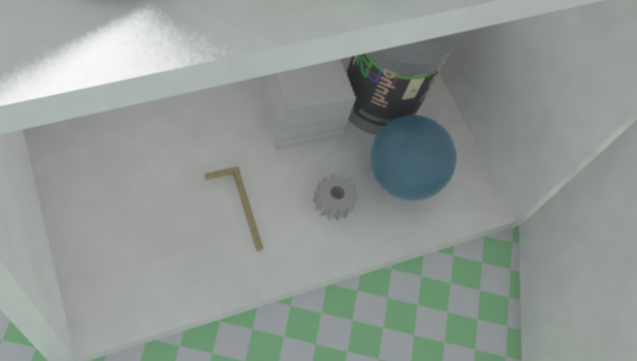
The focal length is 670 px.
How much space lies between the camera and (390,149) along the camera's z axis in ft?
1.640

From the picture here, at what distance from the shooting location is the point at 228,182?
20.79 inches

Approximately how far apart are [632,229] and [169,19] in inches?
12.13

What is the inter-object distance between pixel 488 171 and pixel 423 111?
75mm

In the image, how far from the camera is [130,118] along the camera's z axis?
53.9 cm

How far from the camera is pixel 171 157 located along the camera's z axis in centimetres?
53.0

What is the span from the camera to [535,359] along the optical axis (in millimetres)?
492

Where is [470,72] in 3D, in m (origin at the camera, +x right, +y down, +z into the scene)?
(0.126, -0.089, 0.564)

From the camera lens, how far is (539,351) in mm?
488

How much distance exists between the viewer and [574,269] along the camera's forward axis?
46.0 centimetres

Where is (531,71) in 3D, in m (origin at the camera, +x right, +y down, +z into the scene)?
(0.153, -0.078, 0.490)

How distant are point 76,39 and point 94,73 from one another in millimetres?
14

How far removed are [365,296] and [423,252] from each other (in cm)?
5.9

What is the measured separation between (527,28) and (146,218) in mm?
309

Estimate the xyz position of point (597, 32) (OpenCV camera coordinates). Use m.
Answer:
(0.171, -0.091, 0.422)

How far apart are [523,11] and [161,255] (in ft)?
1.076

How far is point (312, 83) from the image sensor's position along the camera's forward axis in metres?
0.506

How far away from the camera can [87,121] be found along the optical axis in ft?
1.745
